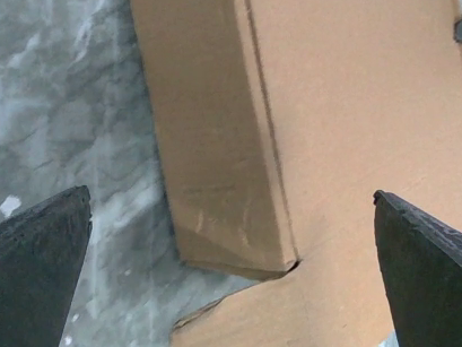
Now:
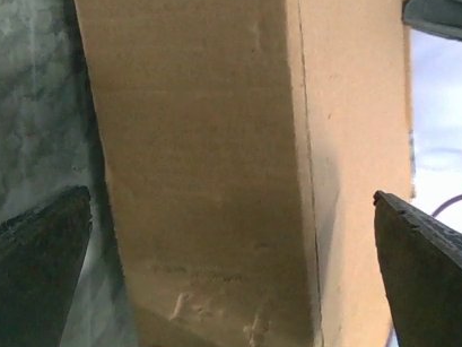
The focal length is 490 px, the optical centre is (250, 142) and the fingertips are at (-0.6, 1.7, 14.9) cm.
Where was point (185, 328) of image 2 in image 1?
[206, 236]
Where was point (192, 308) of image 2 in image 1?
[208, 220]
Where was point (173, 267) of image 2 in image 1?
[195, 189]
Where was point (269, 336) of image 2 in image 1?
[253, 231]
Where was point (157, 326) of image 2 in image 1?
[190, 242]
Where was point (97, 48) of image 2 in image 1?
[150, 57]
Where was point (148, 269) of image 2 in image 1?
[182, 194]
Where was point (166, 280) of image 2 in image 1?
[192, 204]
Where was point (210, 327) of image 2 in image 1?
[219, 233]
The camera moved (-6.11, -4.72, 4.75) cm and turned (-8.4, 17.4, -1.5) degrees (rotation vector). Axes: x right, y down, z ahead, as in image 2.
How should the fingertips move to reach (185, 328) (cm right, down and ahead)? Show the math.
In image 1: (206, 236)
Lens distortion: small
Without the rotation = (206, 236) rotated by (8.4, -17.4, 1.5) degrees = (47, 164)
Disparity in y = 164 - 328 = -164 px
Pixels from centre = 164 - 142 = 22 px
Depth = (focal length · move down - pixels from centre · move ahead) / disparity = (490 · (-4.72) - 22 · 4.75) / (-164) = (-2312.8 - 104.5) / (-164) = -2417.3 / (-164) = 14.7 cm
Right of the camera = (x - centre x) · depth / focal length = (185 - 250) · 14.7 / 490 = -1.9 cm
Down from the camera = (y - centre y) · depth / focal length = (328 - 142) · 14.7 / 490 = 5.6 cm
Offset = (right, down, depth) - fingertips = (-1.9, 5.6, 14.7) - (-0.6, 1.7, 14.9) = (-1.3, 3.9, -0.2) cm
Is that point where the fingertips would close? no
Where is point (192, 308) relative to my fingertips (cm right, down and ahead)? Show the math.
In image 1: (208, 220)
Lens distortion: small
Without the rotation = (208, 220) rotated by (8.4, -17.4, 1.5) degrees = (49, 147)
Disparity in y = 147 - 308 = -161 px
Pixels from centre = 147 - 142 = 5 px
Depth = (focal length · move down - pixels from centre · move ahead) / disparity = (490 · (-4.72) - 5 · 4.75) / (-161) = (-2312.8 - 23.75) / (-161) = -2336.55 / (-161) = 14.5 cm
Right of the camera = (x - centre x) · depth / focal length = (192 - 250) · 14.5 / 490 = -1.7 cm
Down from the camera = (y - centre y) · depth / focal length = (308 - 142) · 14.5 / 490 = 4.9 cm
Offset = (right, down, depth) - fingertips = (-1.7, 4.9, 14.5) - (-0.6, 1.7, 14.9) = (-1.1, 3.2, -0.4) cm
Is that point where the fingertips would close? maybe
